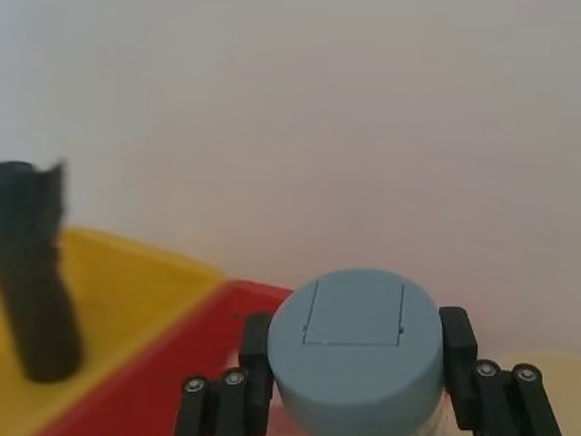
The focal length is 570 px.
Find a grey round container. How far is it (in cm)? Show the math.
Position in the image: (356, 333)
Opposite edges: (268, 357), (442, 357)
Size in pixels = 442 - 268 = 174 px
Actual size ≈ 4.6 cm
Distance = focal length * actual size / size in pixels = 570 * 4.6 / 174 = 15.1 cm
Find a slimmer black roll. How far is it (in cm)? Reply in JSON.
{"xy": [12, 197], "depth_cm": 35.0}
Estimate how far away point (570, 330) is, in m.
0.401
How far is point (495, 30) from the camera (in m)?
0.351
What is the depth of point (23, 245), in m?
0.364
